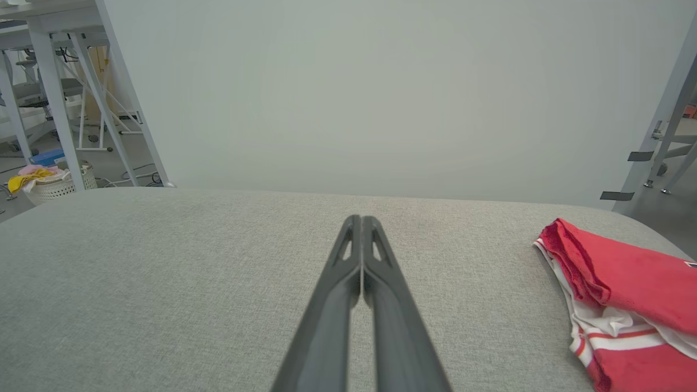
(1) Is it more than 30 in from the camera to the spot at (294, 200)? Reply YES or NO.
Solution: NO.
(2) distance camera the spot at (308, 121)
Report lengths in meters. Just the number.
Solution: 0.674
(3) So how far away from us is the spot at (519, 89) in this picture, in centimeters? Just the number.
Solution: 54.6
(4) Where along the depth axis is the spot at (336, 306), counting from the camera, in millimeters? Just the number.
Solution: 69
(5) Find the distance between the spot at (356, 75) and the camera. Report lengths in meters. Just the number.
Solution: 0.599
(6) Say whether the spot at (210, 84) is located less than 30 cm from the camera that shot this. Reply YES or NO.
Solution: NO.
